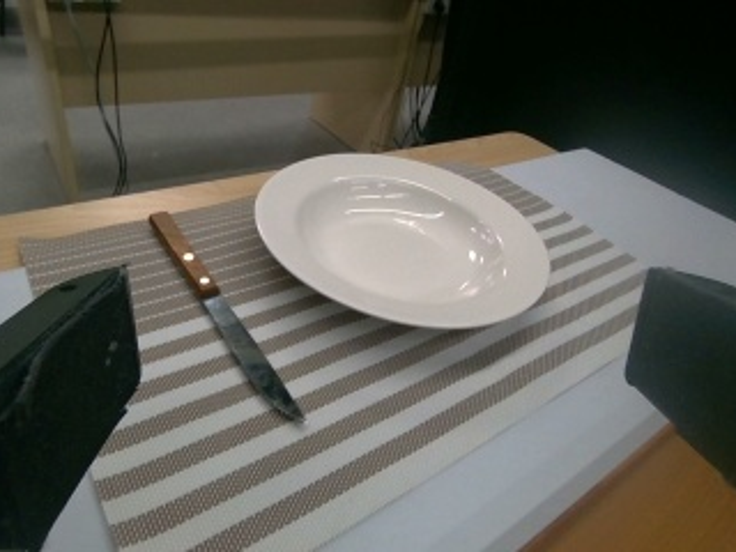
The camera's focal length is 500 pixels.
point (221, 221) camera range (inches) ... 15.3
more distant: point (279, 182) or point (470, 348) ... point (279, 182)
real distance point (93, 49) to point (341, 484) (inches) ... 55.6
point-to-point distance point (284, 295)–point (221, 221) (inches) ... 4.0
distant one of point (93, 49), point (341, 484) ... point (93, 49)
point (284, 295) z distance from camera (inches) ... 13.0
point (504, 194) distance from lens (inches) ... 20.1
